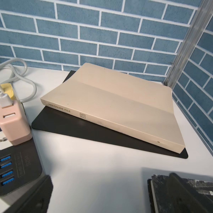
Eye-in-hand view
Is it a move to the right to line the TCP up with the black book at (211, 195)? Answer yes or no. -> Yes.
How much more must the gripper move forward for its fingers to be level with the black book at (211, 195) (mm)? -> I'd say 35 millimeters.
